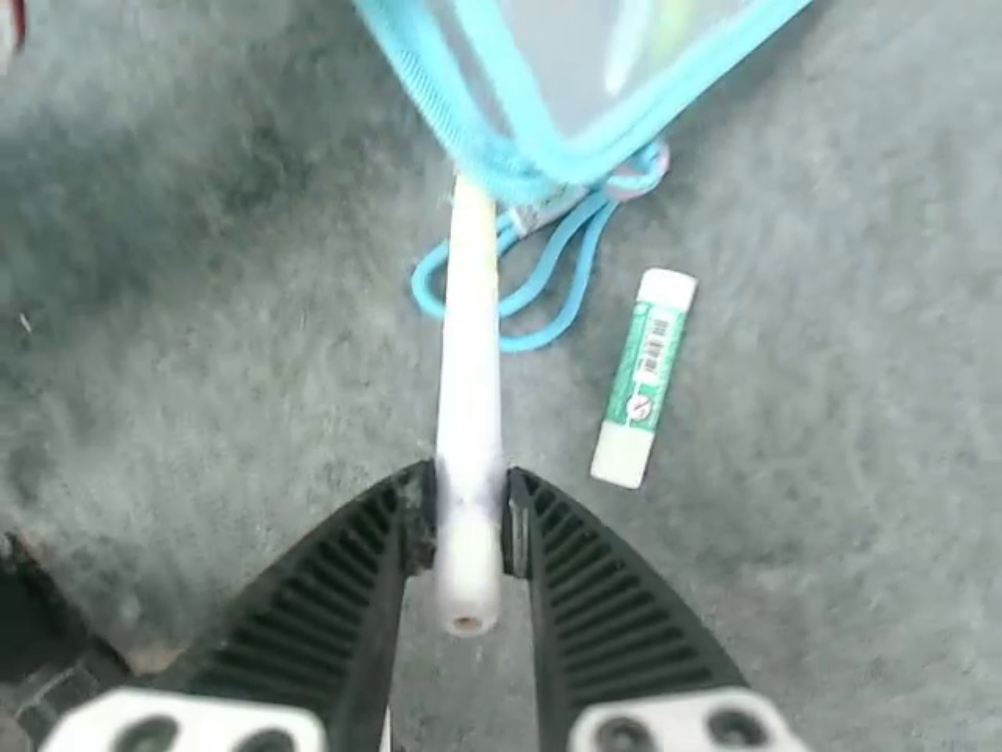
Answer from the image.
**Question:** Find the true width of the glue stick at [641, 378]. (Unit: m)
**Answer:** 0.020 m, roughly.

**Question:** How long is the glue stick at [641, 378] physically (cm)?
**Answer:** Approximately 8.3 cm.

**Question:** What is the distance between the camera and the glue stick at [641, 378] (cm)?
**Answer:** I'd estimate 26.5 cm.

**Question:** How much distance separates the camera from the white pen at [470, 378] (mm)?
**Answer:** The camera is 154 mm from the white pen at [470, 378].

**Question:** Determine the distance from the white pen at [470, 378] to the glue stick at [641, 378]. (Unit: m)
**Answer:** Around 0.125 m, point to point.

